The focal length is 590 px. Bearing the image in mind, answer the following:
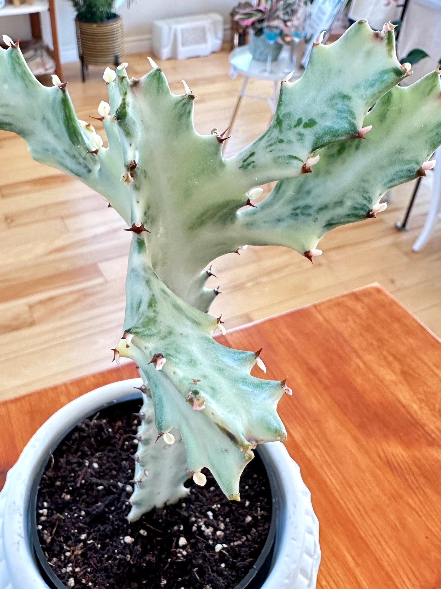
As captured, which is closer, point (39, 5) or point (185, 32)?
point (39, 5)

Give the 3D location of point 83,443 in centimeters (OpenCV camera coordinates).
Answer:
(-14, 15, 60)

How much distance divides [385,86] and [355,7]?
1.81 m

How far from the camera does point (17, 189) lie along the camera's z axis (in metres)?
2.14

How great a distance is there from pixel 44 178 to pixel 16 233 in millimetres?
363

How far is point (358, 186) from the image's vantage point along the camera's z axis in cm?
39

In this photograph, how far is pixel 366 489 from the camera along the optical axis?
2.26 ft

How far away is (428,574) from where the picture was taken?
2.03 feet

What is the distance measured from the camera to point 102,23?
2.74m

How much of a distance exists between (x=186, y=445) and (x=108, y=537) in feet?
1.05

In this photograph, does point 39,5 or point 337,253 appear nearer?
point 337,253

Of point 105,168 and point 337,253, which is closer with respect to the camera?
point 105,168

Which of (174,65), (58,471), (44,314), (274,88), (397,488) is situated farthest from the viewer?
(174,65)

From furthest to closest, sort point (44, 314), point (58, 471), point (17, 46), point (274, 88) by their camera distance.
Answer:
1. point (274, 88)
2. point (44, 314)
3. point (58, 471)
4. point (17, 46)

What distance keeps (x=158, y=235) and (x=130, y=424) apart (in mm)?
302

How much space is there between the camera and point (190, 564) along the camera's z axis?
21.4 inches

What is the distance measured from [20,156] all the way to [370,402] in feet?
6.48

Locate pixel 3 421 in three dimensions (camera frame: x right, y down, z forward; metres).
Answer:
(-0.26, 0.15, 0.72)

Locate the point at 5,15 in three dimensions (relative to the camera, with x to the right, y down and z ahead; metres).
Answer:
(-0.97, -1.26, 2.61)

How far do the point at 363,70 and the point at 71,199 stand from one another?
1.91 metres

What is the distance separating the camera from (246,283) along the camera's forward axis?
1.81 metres

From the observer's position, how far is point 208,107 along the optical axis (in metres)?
2.74

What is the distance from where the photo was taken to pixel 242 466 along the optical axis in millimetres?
276
